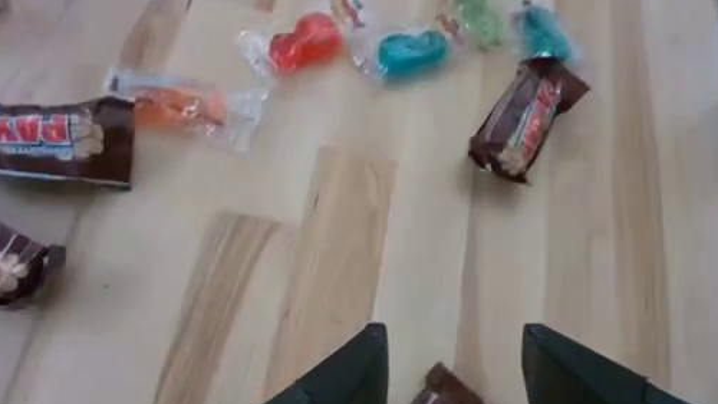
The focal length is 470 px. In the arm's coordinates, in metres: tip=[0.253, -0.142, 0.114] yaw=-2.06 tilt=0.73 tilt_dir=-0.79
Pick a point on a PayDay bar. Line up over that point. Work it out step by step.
PayDay bar: pixel (52, 143)
Spot straight below the gripper: (372, 386)
Gap right in the picture ≈ -0.146 m
Gap up in the picture ≈ 0.096 m
Picture right, in the arm's axes = (cos(yaw), sin(yaw)) = (cos(-2.06), sin(-2.06)) = (-0.470, -0.883)
Picture up, in the arm's axes = (-sin(yaw), cos(yaw)) = (0.883, -0.470)
Move = gap right · picture right + gap up · picture up = -0.146 · (-0.470, -0.883) + 0.096 · (0.883, -0.470) = (0.153, 0.084) m
Goal = tip + move = (0.253, -0.142) + (0.153, 0.084) = (0.406, -0.058) m
Length of the move = √(0.153² + 0.084²) = 0.175 m
Lined up before the move (within 0.02 m)? 0.175 ≥ 0.02, so no
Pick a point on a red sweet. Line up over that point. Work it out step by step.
Red sweet: pixel (306, 46)
Spot straight below the gripper: (372, 386)
Gap right in the picture ≈ -0.046 m
Gap up in the picture ≈ 0.184 m
Picture right, in the arm's axes = (cos(yaw), sin(yaw)) = (cos(-2.06), sin(-2.06)) = (-0.470, -0.883)
Picture up, in the arm's axes = (-sin(yaw), cos(yaw)) = (0.883, -0.470)
Move = gap right · picture right + gap up · picture up = -0.046 · (-0.470, -0.883) + 0.184 · (0.883, -0.470) = (0.184, -0.046) m
Goal = tip + move = (0.253, -0.142) + (0.184, -0.046) = (0.437, -0.188) m
Length of the move = √(0.184² + (-0.046)²) = 0.190 m
Lined up before the move (within 0.02 m)? 0.190 ≥ 0.02, so no
